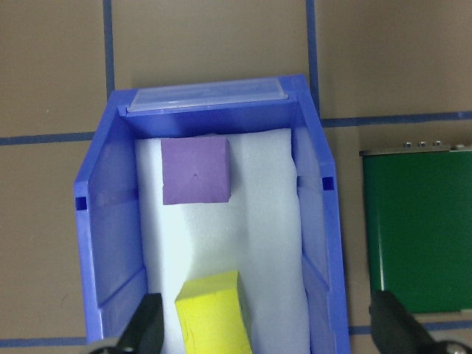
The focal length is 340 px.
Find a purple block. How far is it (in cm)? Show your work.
Location: (195, 162)
Opposite edges: (163, 171), (229, 169)
Span in pixels = sqrt((229 - 163)^2 + (171 - 169)^2) = 66 px
Real span: about 5.9 cm
Depth = focal length * real span / span in pixels = 340 * 5.9 / 66 = 30.4 cm
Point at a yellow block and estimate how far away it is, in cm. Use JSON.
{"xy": [210, 304], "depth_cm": 30.4}
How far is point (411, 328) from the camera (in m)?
0.112
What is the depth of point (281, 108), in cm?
33.3
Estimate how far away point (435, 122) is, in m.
0.389
